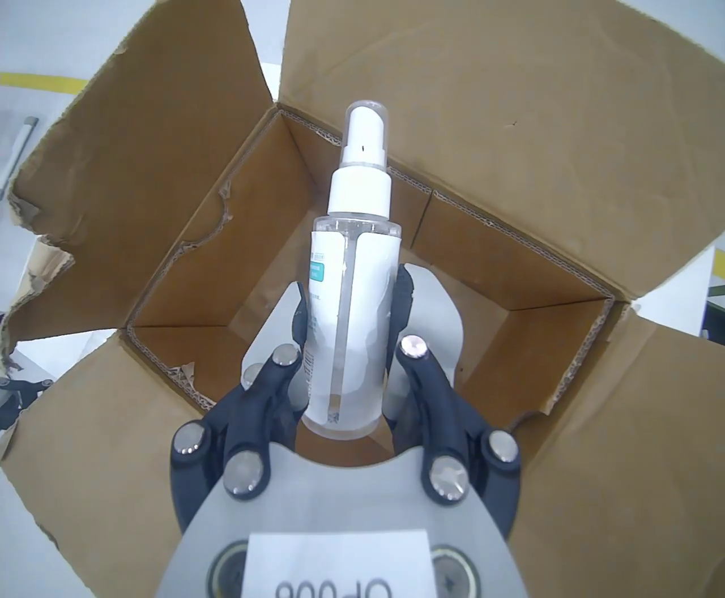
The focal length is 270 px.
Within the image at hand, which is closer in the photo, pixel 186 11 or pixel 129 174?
pixel 186 11

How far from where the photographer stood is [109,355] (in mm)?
209

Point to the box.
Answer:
(510,141)

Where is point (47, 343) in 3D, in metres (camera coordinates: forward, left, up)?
(0.418, 0.491, -0.085)

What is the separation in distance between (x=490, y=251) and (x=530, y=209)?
6.0cm

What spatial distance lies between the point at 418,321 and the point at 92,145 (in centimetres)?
17.5

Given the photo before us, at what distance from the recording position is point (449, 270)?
31.8 cm

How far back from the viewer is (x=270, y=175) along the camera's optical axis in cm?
26.2

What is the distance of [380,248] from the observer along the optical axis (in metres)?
0.11

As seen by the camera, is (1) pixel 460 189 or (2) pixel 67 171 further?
(1) pixel 460 189

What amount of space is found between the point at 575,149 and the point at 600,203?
0.114ft

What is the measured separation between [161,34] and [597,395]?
1.026 feet

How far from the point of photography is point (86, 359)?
208 mm

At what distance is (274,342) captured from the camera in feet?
0.31

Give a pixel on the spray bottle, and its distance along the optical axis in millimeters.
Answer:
[351, 317], 113 millimeters

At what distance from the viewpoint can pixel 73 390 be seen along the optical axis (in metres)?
0.20

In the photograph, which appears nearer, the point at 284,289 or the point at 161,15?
the point at 161,15

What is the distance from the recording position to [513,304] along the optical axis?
288mm

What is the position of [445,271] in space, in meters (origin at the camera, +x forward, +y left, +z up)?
(0.331, -0.118, 0.024)
